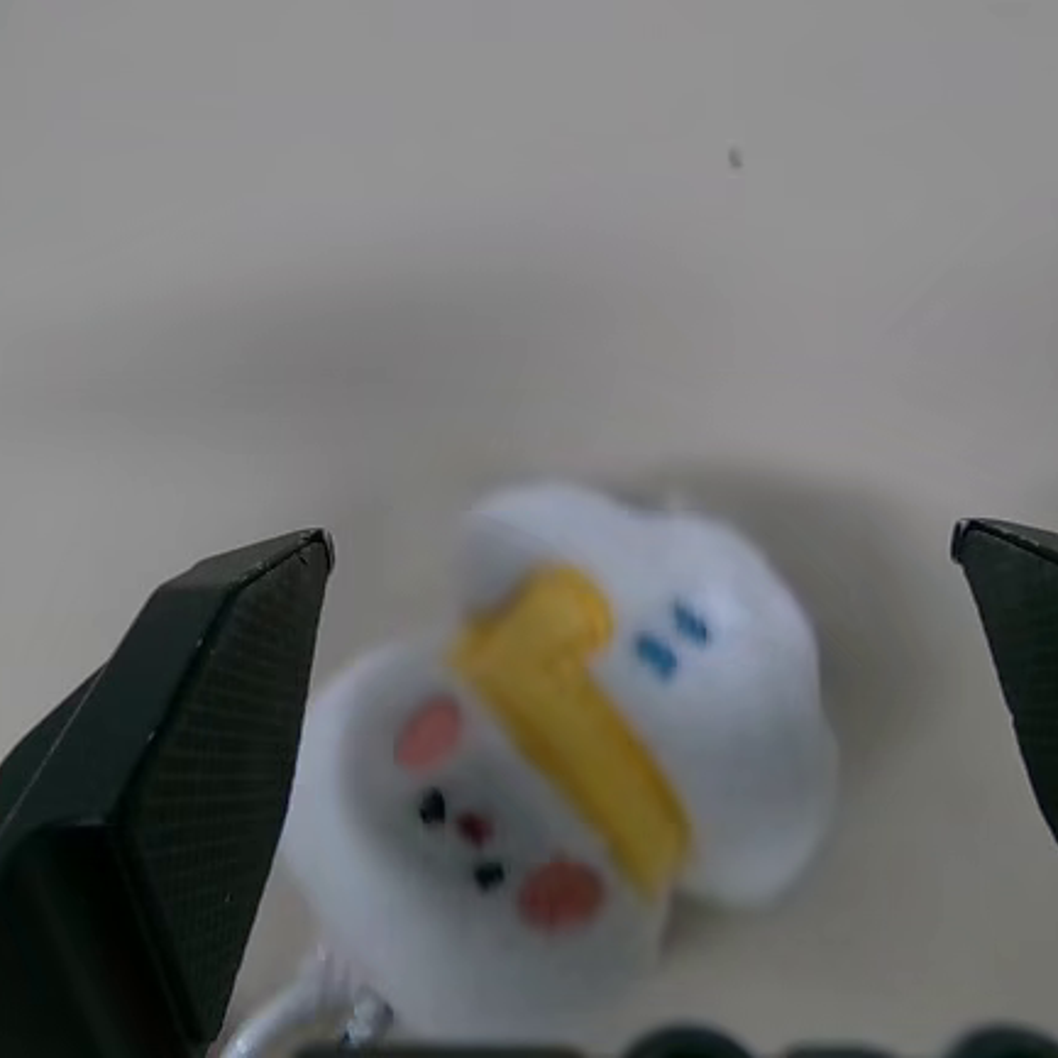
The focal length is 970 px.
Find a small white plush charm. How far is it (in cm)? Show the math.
Location: (565, 766)
Edges: (357, 971), (767, 561)
Size in the image = sqrt((767 - 357)^2 + (971 - 561)^2) = 580 px
Physical size: about 7.5 cm
Distance from the camera = focal length * physical size / size in the image = 970 * 7.5 / 580 = 12.5 cm
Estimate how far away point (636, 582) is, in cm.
13.3
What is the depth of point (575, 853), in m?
0.119
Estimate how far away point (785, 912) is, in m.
0.123
